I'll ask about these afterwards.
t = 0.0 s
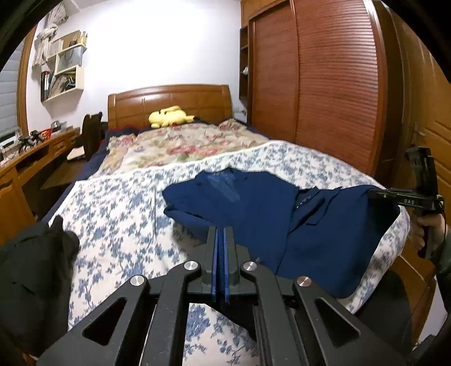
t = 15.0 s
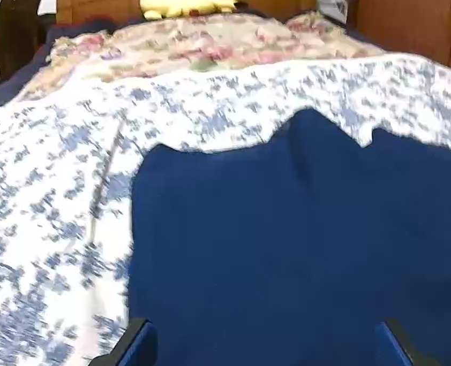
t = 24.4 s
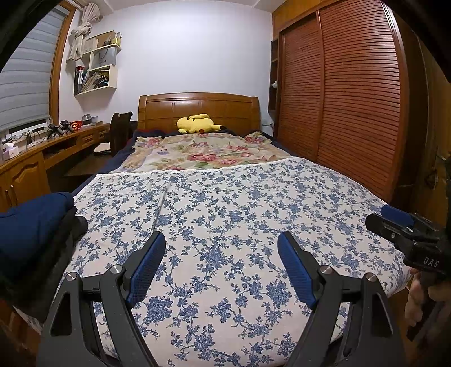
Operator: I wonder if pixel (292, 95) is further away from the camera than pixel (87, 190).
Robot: yep
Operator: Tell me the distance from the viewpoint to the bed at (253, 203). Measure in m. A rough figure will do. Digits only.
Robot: 0.59
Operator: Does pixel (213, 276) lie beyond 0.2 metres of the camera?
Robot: yep
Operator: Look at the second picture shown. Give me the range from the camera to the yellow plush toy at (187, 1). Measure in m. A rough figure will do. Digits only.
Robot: 1.35
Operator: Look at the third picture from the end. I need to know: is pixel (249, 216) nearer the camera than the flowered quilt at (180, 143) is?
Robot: yep
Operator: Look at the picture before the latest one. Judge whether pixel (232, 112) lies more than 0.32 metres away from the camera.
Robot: yep
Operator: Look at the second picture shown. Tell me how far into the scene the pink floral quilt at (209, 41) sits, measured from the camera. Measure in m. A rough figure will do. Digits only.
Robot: 1.11
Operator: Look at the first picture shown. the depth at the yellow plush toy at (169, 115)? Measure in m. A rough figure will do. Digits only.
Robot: 1.49
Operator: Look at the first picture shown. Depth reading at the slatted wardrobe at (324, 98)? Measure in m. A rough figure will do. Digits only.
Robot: 0.80
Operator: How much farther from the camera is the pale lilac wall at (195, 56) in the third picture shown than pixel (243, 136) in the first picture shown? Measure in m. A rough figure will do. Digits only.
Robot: 0.25
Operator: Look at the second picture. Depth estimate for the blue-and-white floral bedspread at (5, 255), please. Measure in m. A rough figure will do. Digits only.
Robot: 0.24
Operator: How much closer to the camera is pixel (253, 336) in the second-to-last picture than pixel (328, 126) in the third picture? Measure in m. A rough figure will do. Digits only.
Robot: 0.78
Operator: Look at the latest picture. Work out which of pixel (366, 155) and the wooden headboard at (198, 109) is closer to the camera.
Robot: pixel (366, 155)
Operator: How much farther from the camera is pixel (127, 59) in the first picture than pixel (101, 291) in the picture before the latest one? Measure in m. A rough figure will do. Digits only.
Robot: 1.03
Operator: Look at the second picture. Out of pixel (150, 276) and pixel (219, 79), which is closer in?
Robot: pixel (150, 276)
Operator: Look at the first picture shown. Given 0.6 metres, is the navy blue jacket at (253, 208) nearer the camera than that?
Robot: yep
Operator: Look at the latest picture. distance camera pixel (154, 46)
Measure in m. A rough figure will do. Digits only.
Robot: 1.35
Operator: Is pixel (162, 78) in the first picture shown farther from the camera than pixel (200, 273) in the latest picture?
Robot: yep
